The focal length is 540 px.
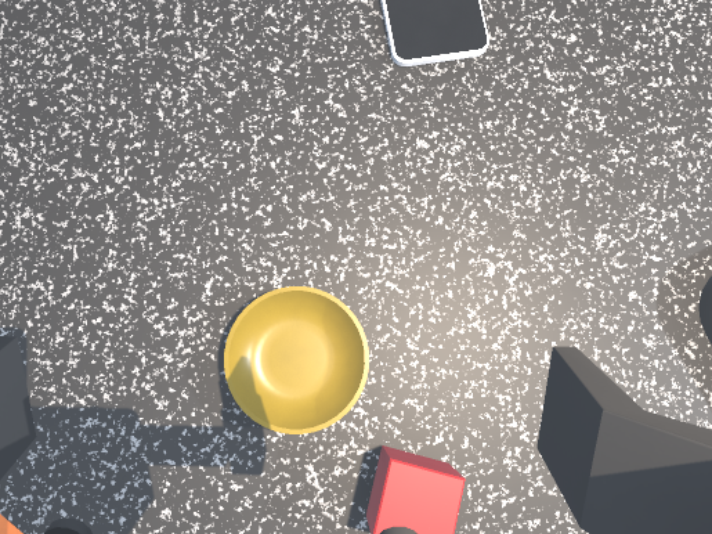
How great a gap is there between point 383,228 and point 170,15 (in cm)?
22.9

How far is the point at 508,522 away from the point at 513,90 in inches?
11.84

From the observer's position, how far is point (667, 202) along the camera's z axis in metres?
0.401

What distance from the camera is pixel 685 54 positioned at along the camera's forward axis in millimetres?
419

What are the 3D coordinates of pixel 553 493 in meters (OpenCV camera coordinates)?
(0.129, 0.148, 0.367)

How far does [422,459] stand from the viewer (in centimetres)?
34.7

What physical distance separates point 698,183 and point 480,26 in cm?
19.4

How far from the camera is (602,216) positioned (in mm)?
397

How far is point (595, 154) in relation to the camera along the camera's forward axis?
40.3 cm

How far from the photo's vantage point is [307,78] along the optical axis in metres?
0.398

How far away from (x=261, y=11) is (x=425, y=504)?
0.359 meters

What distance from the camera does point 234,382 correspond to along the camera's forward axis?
1.135ft

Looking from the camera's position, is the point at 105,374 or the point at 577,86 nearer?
the point at 105,374

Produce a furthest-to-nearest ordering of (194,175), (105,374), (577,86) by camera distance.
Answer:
(577,86), (194,175), (105,374)

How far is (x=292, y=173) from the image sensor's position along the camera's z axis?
38.7 cm

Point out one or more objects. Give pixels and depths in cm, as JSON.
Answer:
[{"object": "cube", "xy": [415, 497], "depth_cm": 31.7}, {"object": "bowl", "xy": [296, 360], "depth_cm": 36.4}]

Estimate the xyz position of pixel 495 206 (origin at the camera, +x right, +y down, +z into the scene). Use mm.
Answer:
(99, -43, 393)
